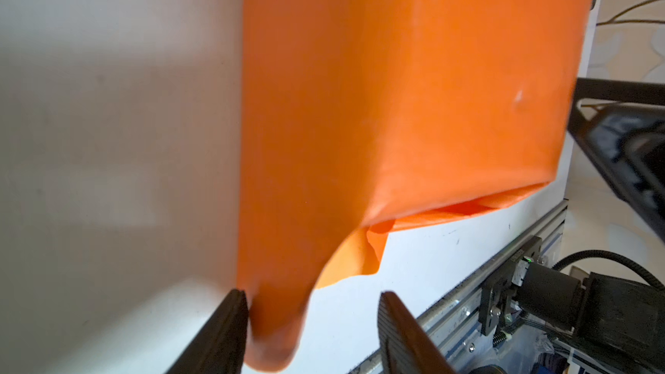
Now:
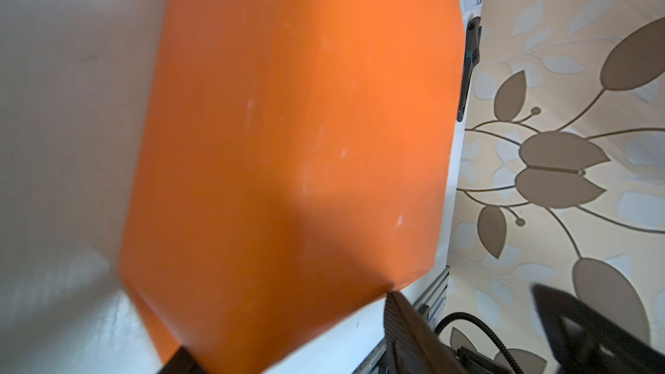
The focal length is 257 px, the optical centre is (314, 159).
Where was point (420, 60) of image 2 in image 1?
out of view
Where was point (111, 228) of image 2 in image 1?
[237, 119]
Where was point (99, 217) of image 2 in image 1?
[227, 109]
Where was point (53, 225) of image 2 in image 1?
[198, 112]
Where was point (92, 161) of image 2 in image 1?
[215, 57]
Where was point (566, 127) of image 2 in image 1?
out of view
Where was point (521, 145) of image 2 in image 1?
out of view
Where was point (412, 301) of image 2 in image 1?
[520, 230]
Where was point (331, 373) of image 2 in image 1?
[432, 283]
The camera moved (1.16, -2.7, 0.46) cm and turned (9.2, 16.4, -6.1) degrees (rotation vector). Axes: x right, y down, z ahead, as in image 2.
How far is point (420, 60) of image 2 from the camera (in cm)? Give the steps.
Same point in image 1: out of view, so can't triangulate
Estimated depth ≈ 8.7 cm
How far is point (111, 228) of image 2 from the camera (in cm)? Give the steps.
Same point in image 1: (237, 119)
Lens distortion: small
Without the rotation = (237, 119) rotated by (-9.2, -16.4, 6.1) degrees = (152, 145)
Disparity in y = 145 - 228 = -83 px
Pixels from centre = 145 - 159 = -14 px
Depth = (focal length * move down - pixels from centre * move ahead) / disparity = (257 * (-2.7) - (-14) * 0.46) / (-83) = (-693.9 - (-6.44)) / (-83) = -687.46 / (-83) = 8.3 cm
